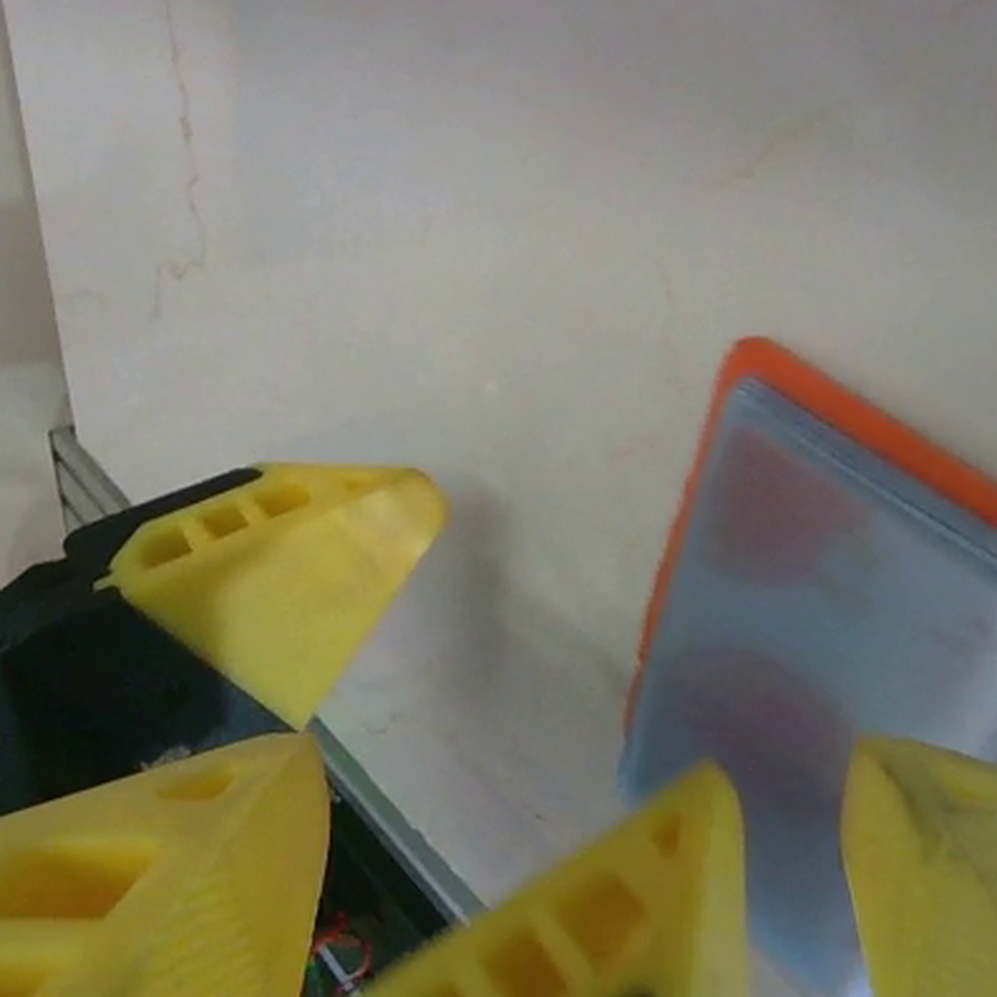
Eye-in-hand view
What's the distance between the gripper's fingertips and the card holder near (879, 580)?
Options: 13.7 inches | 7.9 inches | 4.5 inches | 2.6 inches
2.6 inches
